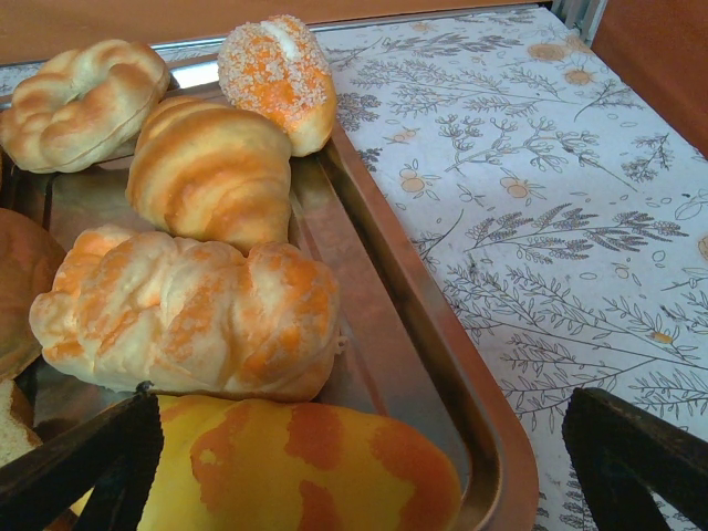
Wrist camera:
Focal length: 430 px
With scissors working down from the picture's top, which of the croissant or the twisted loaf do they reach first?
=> the croissant
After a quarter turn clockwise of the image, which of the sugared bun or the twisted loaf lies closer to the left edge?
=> the twisted loaf
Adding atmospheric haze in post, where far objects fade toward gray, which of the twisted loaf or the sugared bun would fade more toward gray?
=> the sugared bun
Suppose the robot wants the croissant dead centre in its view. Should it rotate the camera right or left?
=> left
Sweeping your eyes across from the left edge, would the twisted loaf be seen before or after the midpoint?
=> before
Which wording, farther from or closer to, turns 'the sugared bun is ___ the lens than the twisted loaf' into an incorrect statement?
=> closer to
